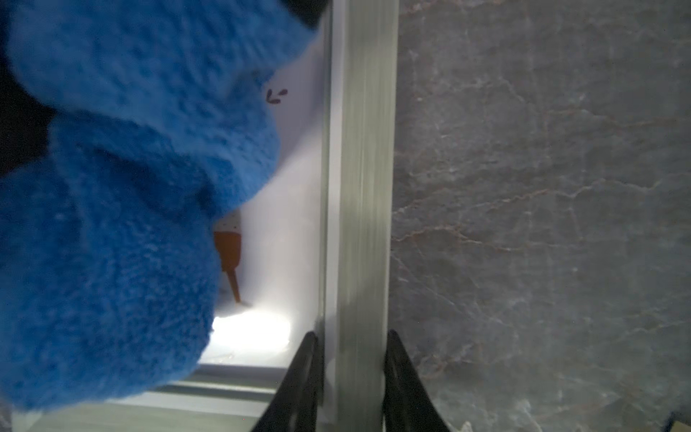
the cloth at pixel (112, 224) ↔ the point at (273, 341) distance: 7.0 cm
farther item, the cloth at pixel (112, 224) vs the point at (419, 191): the point at (419, 191)
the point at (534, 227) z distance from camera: 9.8 cm
